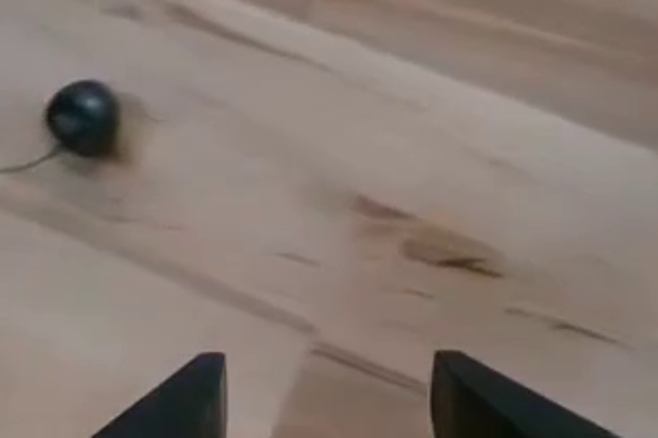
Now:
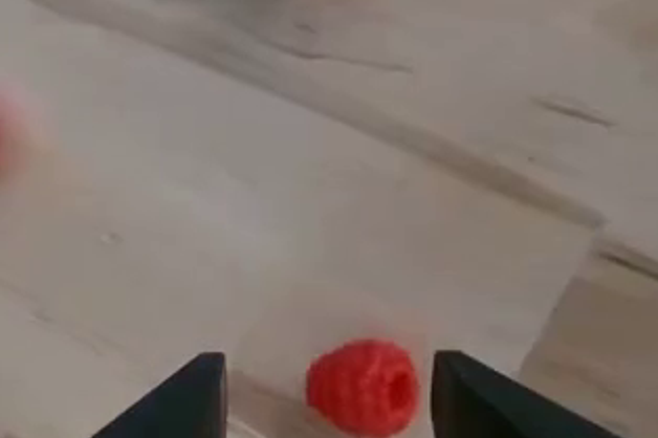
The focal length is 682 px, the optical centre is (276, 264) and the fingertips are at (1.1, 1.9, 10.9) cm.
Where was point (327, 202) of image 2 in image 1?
[135, 321]
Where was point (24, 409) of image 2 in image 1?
out of view
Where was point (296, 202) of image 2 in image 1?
[114, 322]
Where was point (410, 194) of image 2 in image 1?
[188, 314]
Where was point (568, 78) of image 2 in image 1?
[285, 234]
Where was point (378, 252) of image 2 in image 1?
[170, 356]
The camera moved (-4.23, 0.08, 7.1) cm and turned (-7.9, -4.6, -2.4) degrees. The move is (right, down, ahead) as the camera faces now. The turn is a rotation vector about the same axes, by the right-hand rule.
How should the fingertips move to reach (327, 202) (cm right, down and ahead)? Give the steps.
Same point in image 1: (135, 321)
Lens distortion: small
Without the rotation = (135, 321) rotated by (7.9, 4.6, 2.4) degrees = (191, 222)
Shift in x = 191 - 327 = -136 px
Pixels from centre = 191 - 276 = -85 px
Depth = (focal length · move right - pixels from centre · move ahead) / shift = (682 · (-4.23) - (-85) · 7.1) / (-136) = (-2884.86 - (-603.5)) / (-136) = -2281.36 / (-136) = 16.8 cm
Right of the camera = (x - centre x) · depth / focal length = (327 - 276) · 16.8 / 682 = 1.3 cm
Down from the camera = (y - centre y) · depth / focal length = (202 - 264) · 16.8 / 682 = -1.5 cm
Offset = (right, down, depth) - fingertips = (1.3, -1.5, 16.8) - (1.1, 1.9, 10.9) = (0.2, -3.4, 5.9) cm
Would closing now pinch that exact spot? no
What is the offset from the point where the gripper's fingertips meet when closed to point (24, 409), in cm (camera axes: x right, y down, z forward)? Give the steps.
Same point in image 1: out of view, so can't triangulate
Estimated depth ≈ 20.5 cm
Right of the camera = (x - centre x) · depth / focal length = (24 - 276) · 20.5 / 682 = -7.6 cm
Down from the camera = (y - centre y) · depth / focal length = (409 - 264) · 20.5 / 682 = 4.4 cm
Offset = (right, down, depth) - fingertips = (-7.6, 4.4, 20.5) - (1.1, 1.9, 10.9) = (-8.7, 2.5, 9.6) cm
Would closing now pinch that exact spot? no
